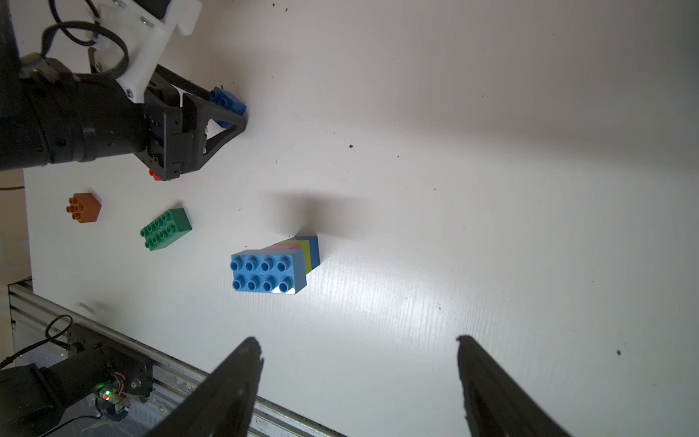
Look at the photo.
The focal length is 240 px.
The gap from the gripper tips to the part-built spoon is around 131 mm.
